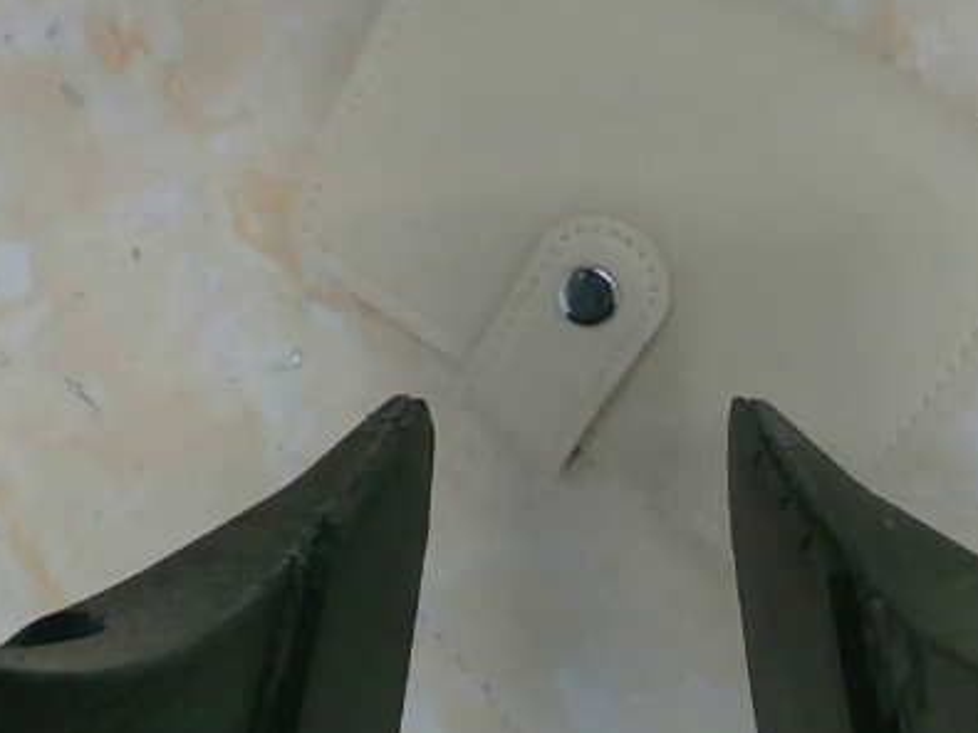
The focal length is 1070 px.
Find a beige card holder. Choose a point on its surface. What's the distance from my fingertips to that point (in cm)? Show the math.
Where the fingertips would meet: pixel (577, 431), depth ≈ 14.9 cm
Beige card holder: pixel (622, 154), depth ≈ 16.8 cm
Ahead = object depth - fingertip depth = 16.8 - 14.9 = 1.9 cm
Right of the fingertips ≈ 0.7 cm
Down from the fingertips ≈ -4.1 cm
Straight-line distance = sqrt(ahead^2 + right^2 + down^2) = sqrt(1.9^2 + 0.7^2 + (-4.1)^2) = 4.6 cm
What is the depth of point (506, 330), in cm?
17.8
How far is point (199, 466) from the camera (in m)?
0.214
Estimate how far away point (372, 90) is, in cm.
18.5
